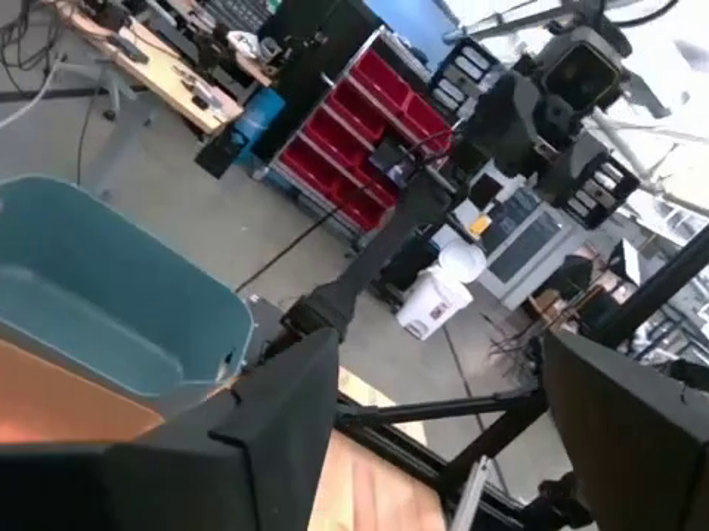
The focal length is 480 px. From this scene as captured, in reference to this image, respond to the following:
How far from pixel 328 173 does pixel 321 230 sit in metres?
0.55

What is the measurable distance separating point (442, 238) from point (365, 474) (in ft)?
12.30

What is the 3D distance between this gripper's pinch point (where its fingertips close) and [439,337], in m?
4.78

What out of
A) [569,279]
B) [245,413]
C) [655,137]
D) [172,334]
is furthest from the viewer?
[569,279]

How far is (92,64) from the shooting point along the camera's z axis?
3.29m

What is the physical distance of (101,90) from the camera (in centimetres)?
339.0

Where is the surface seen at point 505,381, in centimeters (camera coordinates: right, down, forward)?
(160.6, 122.9, 492.4)

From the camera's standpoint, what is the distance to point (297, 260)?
146.82 inches

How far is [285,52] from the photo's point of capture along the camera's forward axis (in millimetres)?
4412

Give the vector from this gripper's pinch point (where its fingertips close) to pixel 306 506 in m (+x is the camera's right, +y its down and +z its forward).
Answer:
(-0.029, 0.023, -0.023)

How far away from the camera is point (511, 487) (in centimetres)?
321.0

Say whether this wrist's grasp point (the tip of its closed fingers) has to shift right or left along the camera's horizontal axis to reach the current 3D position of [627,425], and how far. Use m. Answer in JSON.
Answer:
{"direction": "right", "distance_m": 0.021}

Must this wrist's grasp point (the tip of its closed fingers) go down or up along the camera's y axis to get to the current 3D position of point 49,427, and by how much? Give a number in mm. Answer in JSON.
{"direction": "down", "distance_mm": 122}

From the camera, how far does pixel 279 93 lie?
4310mm

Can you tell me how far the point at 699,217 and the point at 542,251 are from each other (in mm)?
1629

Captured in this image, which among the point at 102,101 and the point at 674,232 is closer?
the point at 102,101

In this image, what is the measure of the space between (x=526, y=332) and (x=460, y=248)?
2161 mm

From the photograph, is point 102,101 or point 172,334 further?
point 102,101

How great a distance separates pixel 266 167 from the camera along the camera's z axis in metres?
4.42

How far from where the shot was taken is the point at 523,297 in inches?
222.28

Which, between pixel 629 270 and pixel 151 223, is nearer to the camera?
pixel 151 223

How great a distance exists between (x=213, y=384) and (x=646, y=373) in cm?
43.8

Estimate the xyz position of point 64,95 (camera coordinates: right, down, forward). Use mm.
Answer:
(-1791, -1059, 3135)

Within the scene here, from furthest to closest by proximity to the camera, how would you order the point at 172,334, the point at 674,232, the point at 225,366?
the point at 674,232 → the point at 172,334 → the point at 225,366

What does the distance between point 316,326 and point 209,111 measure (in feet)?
5.11

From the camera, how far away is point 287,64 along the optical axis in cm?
443.2

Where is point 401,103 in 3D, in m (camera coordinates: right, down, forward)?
(0.444, -1.520, 4.485)
